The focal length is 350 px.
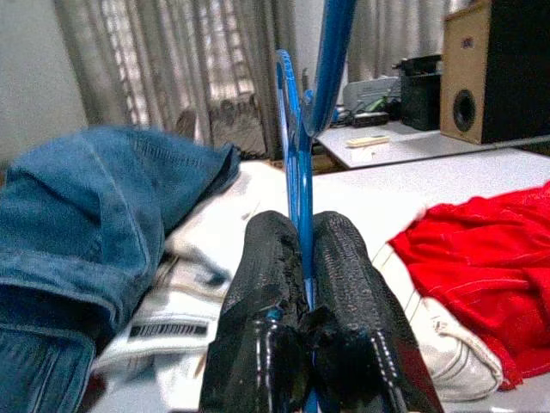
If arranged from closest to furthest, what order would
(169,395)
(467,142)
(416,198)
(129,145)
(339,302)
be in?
1. (339,302)
2. (169,395)
3. (129,145)
4. (416,198)
5. (467,142)

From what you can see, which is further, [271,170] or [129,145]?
[271,170]

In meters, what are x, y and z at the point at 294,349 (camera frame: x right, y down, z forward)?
(0.003, 0.025, 0.059)

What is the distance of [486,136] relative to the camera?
845 millimetres

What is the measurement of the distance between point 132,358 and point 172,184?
0.164m

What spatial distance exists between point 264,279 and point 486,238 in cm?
30.4

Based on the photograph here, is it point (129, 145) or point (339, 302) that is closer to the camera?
point (339, 302)

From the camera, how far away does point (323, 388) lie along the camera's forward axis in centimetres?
6.2

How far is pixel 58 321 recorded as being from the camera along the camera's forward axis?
0.253 m

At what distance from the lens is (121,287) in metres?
0.256

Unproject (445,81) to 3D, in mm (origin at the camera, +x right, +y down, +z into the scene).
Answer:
(469, -343, 973)

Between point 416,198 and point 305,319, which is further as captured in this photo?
point 416,198

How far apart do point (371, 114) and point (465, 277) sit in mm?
1177

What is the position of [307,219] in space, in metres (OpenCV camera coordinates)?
(0.007, 0.004, 0.086)

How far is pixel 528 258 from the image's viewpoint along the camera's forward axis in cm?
26.6

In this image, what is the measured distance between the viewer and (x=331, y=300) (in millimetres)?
64

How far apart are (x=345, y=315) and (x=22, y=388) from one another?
27.8cm

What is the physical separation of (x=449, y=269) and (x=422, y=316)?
0.209 feet

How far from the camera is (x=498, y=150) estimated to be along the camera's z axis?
2.632 ft

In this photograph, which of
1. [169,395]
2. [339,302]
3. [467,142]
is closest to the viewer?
[339,302]

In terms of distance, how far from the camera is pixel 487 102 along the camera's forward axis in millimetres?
818

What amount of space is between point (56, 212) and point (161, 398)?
0.170 metres

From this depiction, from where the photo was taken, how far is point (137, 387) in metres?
0.288
